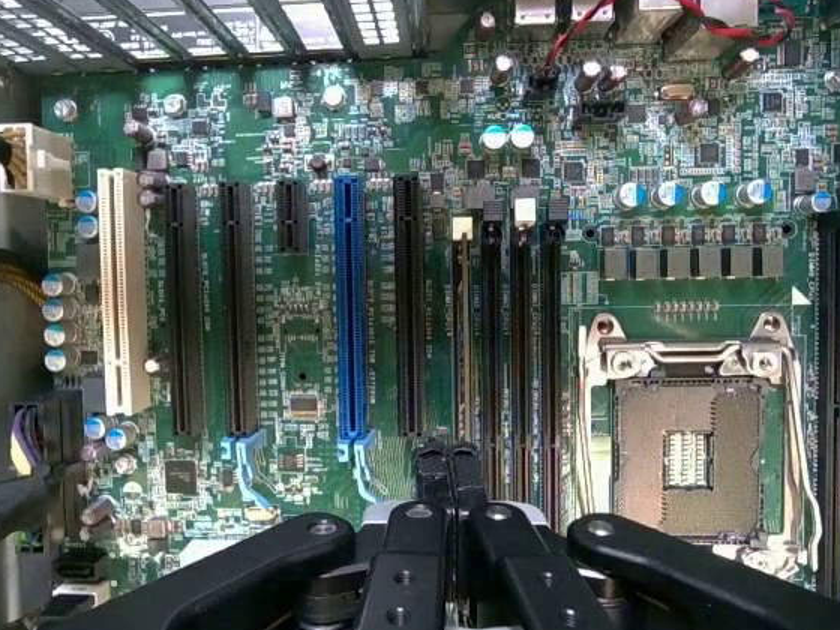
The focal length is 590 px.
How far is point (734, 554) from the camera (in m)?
0.203
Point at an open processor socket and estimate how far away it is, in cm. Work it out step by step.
Position in the image: (684, 458)
Edges: (577, 447), (805, 445)
Span in the image = sqrt((805 - 577)^2 + (447 - 445)^2) = 228 px
Physical span ≈ 7.5 cm
Distance = focal length * physical span / span in the image = 590 * 7.5 / 228 = 19.4 cm
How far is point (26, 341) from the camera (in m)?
0.215
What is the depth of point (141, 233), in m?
0.212
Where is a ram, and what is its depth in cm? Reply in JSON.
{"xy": [462, 330], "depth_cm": 20.7}
